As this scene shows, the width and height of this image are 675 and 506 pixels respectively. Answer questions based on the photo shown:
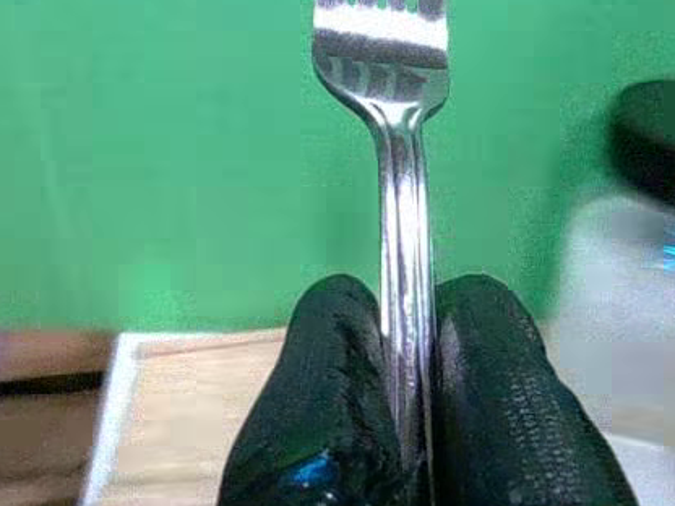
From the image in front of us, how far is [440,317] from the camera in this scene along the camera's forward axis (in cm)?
8.6

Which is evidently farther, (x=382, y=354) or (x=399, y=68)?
(x=399, y=68)

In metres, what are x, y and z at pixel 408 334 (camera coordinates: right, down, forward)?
(0.009, 0.011, 0.086)

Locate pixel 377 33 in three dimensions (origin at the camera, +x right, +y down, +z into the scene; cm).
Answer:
(0.7, -4.0, 12.0)

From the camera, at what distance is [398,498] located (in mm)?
63

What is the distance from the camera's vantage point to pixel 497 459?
0.198ft

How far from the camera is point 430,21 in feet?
0.40

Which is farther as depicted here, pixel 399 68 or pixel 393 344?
pixel 399 68

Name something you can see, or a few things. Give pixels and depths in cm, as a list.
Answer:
- silver fork [385,55]: 11.8 cm

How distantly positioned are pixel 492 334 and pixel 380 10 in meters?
0.07

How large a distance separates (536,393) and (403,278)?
0.03m

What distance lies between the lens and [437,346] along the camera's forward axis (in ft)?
0.27

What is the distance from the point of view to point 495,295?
8.3cm

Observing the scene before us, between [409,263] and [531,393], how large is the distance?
31 mm

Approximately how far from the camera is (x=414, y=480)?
0.243 ft

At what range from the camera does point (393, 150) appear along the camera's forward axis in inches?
4.30

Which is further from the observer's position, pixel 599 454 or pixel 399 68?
pixel 399 68
